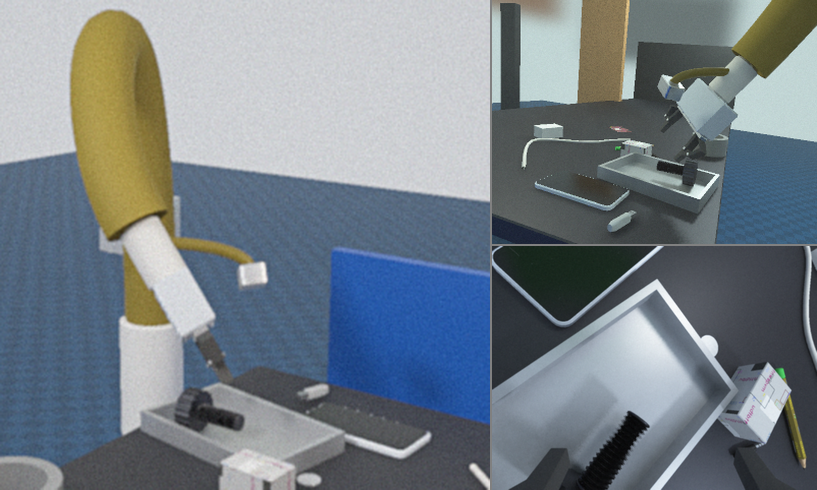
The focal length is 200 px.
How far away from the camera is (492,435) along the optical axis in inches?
4.99

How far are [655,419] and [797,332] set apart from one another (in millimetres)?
232

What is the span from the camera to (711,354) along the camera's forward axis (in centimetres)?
17.7

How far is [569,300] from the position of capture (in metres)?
0.150

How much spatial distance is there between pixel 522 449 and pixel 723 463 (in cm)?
17.2

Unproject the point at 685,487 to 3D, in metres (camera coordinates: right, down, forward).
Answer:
(0.028, 0.106, 0.177)

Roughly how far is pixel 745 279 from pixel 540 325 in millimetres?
229

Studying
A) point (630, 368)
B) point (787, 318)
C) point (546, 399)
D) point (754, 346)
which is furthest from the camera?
point (787, 318)

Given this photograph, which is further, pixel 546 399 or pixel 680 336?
pixel 680 336

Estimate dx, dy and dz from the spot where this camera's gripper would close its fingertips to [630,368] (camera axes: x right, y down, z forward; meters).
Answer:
(-0.019, -0.042, 0.072)

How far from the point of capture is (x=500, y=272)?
0.136 m

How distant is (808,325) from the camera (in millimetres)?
268

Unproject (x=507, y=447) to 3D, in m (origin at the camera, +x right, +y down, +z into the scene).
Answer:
(-0.095, 0.051, 0.129)

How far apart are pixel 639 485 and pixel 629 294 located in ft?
0.519

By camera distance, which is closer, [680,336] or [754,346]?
[680,336]

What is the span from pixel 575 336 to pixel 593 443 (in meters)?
0.079

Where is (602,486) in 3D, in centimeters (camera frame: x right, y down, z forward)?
(-3.1, 7.1, 11.9)

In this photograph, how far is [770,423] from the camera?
17.6 cm

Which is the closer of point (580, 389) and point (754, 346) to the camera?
point (580, 389)

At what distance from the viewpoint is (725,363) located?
212 mm

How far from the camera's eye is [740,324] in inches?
8.96

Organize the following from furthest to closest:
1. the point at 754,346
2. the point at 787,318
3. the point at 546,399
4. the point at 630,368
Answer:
1. the point at 787,318
2. the point at 754,346
3. the point at 630,368
4. the point at 546,399

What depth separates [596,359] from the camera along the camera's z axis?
0.517ft

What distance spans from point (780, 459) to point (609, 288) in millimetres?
253

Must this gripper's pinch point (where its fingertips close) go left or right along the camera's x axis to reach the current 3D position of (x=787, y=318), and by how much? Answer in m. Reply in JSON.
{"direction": "right", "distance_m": 0.175}

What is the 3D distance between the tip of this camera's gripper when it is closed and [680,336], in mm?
115
